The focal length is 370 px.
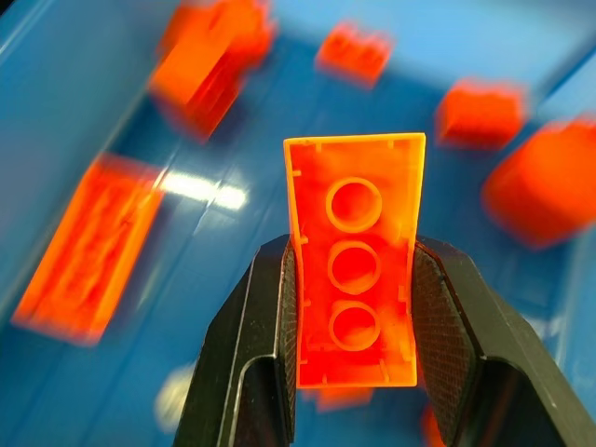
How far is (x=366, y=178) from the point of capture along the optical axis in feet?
0.29

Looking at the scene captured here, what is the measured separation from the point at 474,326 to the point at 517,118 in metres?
0.15

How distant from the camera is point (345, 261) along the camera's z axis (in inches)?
3.68

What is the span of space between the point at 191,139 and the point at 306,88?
0.216 ft

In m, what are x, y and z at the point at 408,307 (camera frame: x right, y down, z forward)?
(0.029, 0.021, 0.092)

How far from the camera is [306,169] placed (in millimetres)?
90

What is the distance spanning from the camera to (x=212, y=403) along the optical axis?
5.5 cm

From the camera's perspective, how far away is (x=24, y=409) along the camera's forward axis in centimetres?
13.9

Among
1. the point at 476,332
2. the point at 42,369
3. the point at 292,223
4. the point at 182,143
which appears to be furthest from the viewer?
the point at 182,143

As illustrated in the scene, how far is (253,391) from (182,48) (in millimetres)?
155

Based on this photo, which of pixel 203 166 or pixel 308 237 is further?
pixel 203 166

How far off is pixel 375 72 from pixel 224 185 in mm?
101

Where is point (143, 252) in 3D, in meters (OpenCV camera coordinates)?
(-0.064, 0.013, 0.158)

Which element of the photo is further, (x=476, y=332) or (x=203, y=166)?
(x=203, y=166)

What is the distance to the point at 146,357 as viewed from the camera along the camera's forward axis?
0.472 ft

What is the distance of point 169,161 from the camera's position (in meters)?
0.17

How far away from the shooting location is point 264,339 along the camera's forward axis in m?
0.06

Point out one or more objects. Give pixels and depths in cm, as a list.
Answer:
- orange brick (353, 265): 9.3 cm
- blurred blue bin floor (200, 265): 15.9 cm
